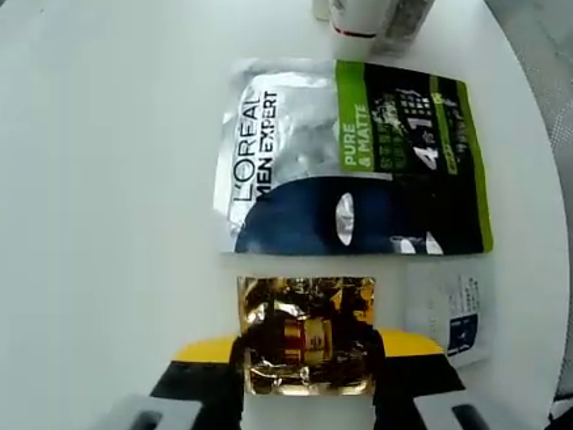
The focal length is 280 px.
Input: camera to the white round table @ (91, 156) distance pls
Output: 5.7 in
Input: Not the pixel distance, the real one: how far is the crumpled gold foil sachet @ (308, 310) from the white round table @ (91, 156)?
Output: 6.4 in
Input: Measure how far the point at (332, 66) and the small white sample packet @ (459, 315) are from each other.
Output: 6.5 in
